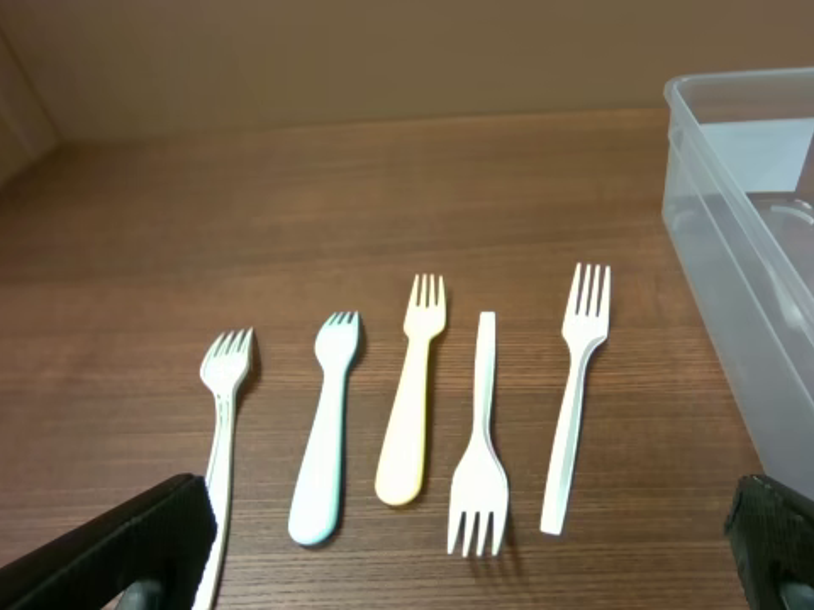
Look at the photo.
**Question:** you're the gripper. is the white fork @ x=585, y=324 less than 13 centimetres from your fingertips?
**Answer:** no

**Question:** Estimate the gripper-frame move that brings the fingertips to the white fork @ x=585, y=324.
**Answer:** 6.8 centimetres to the right, 8.6 centimetres down and 22.6 centimetres forward

